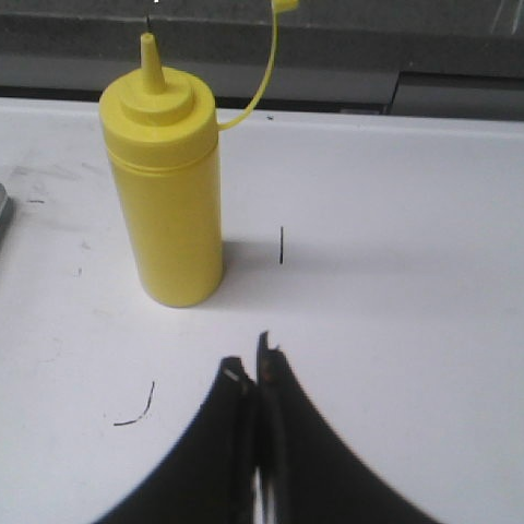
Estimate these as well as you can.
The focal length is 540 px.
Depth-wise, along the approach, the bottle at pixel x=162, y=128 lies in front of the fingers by 6.8 in.
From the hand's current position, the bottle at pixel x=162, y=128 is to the left.
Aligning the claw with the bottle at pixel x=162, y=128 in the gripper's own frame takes 1.8 in to the left and 1.3 in up.
